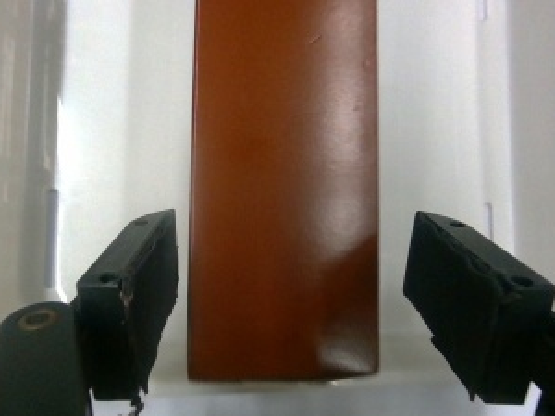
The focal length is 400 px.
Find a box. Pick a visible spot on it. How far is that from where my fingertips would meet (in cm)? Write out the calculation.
Where the fingertips would meet: at (284, 244), depth: about 11.2 cm
Box: at (282, 185), depth: about 9.9 cm
Forward = object depth - fingertip depth = 9.9 - 11.2 = -1.3 cm
Right of the fingertips: about -0.2 cm
Down from the fingertips: about -1.5 cm
Distance = sqrt(forward^2 + right^2 + down^2) = sqrt((-1.3)^2 + (-0.2)^2 + (-1.5)^2) = 2.0 cm
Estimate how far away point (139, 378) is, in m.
0.073
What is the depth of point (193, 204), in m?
0.097
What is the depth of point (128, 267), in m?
0.071
